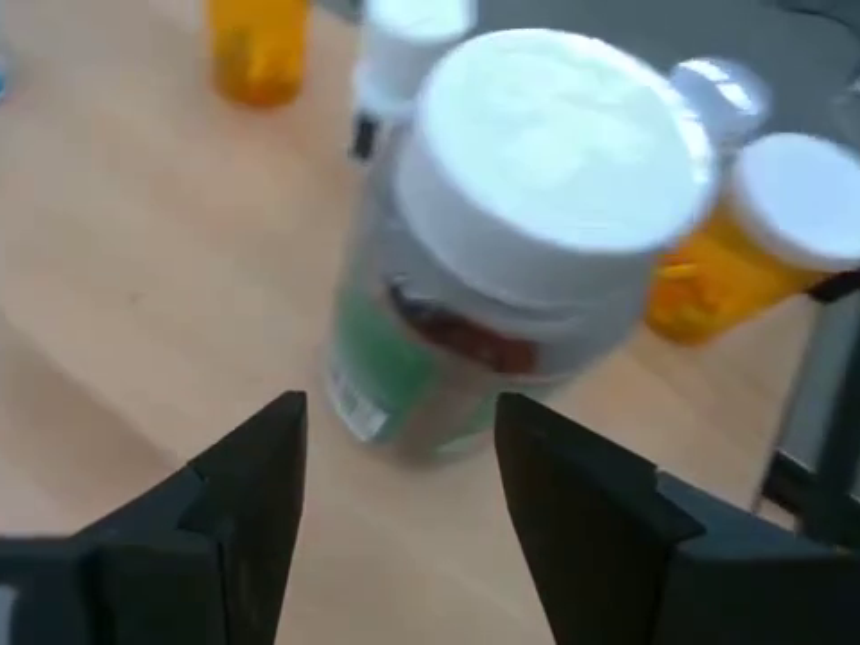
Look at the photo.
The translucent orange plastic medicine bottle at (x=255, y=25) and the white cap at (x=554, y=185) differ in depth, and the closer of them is the white cap.
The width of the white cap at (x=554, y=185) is 4.5 cm.
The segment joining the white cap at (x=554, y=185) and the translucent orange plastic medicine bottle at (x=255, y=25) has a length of 17.0 cm.
